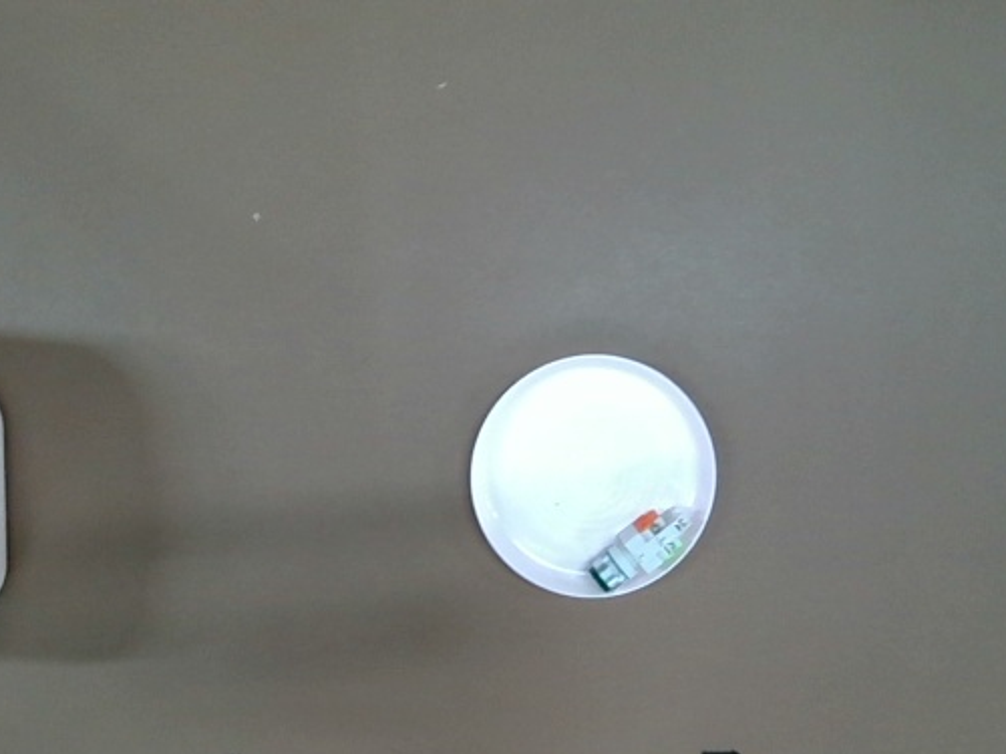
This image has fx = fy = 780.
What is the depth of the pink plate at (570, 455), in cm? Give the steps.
Physical span ≈ 18.7 cm
Edges: (506, 564), (681, 389)
Span in the image = √((681 - 506)² + (564 - 389)²) = 247 px
Distance = focal length × physical span / span in the image = 780 × 18.7 / 247 = 59.1 cm
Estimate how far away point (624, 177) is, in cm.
57.4
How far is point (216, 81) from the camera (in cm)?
56.8
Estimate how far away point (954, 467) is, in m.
0.598
